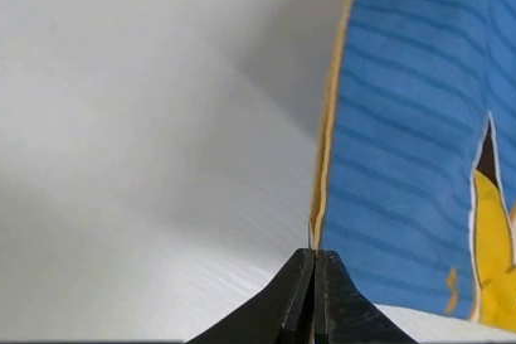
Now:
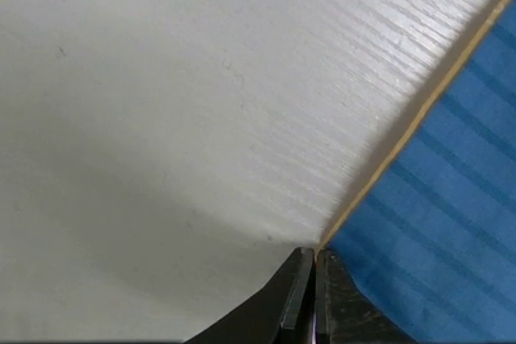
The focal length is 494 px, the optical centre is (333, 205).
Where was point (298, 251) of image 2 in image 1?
on the gripper
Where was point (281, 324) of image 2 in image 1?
on the gripper
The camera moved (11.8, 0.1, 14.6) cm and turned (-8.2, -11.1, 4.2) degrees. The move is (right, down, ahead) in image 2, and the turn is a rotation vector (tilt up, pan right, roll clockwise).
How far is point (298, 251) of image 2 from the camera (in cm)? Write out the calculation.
Same point in image 1: it moves with the camera, so can't triangulate
Depth by eye ~ 13.9 cm
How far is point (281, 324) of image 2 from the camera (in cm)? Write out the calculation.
Same point in image 1: it moves with the camera, so can't triangulate
Depth by eye ~ 8.8 cm
